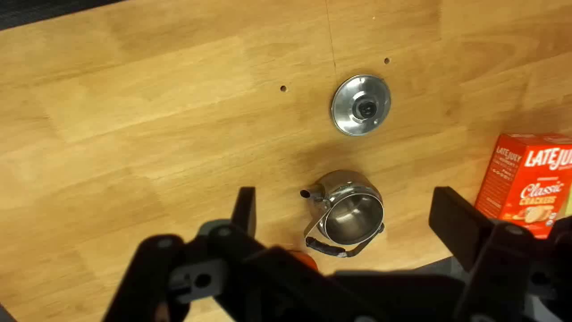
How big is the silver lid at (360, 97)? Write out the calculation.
True span ≈ 9.4 cm
Endpoints: (360, 74), (360, 135)
Apparent span = 135 - 74 = 61 px
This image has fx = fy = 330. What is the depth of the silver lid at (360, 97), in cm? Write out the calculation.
Depth = focal length × true span / apparent span = 330 × 9.4 / 61 = 50.9 cm
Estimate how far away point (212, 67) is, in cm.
43.9
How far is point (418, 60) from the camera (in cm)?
49.5
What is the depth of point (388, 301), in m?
0.085
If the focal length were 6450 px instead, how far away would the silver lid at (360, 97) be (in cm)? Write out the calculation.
Depth = focal length × true span / apparent span = 6450 × 9.4 / 61 = 993.9 cm
